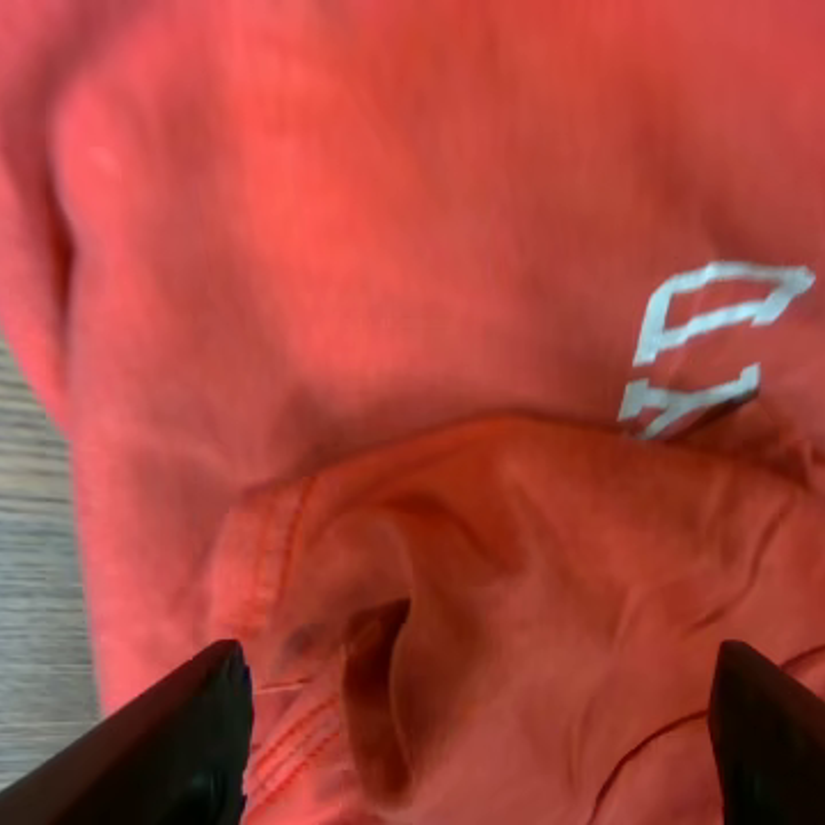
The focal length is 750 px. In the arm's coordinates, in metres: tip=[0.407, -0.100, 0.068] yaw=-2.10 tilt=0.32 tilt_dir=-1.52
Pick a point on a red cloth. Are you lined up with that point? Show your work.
Red cloth: at (503, 576)
Where the gripper would land: (398, 489)
Gap right in the image ~ 0.020 m
Gap up in the image ~ -0.018 m
Image right, in the arm's axes = (cos(yaw), sin(yaw)) = (cos(-2.10), sin(-2.10)) = (-0.505, -0.863)
Image up, in the arm's axes = (-sin(yaw), cos(yaw)) = (0.863, -0.505)
Move = gap right * image right + gap up * image up = 0.020 * (-0.505, -0.863) + (-0.018) * (0.863, -0.505) = (-0.026, -0.008) m
New position = tip + move = (0.407, -0.100) + (-0.026, -0.008) = (0.381, -0.108) m
Distance to move = sqrt((-0.026)**2 + (-0.008)**2) = 0.027 m
Lined up (within 0.02 m)? 0.027 >= 0.02, so no
